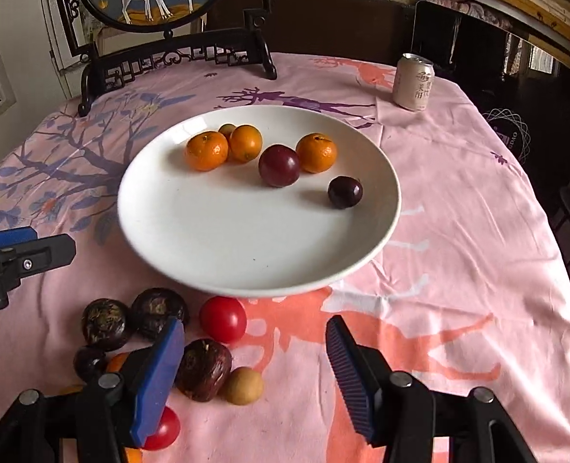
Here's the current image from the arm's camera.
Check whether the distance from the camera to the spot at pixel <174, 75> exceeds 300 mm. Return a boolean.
True
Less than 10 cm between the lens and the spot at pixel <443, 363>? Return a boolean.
False
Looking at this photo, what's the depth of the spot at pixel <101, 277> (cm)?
The depth is 22 cm.
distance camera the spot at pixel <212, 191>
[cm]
Its depth is about 28 cm.
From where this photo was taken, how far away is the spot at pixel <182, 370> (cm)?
It's about 15 cm away.
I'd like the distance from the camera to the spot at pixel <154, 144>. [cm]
I'd estimate 29 cm.
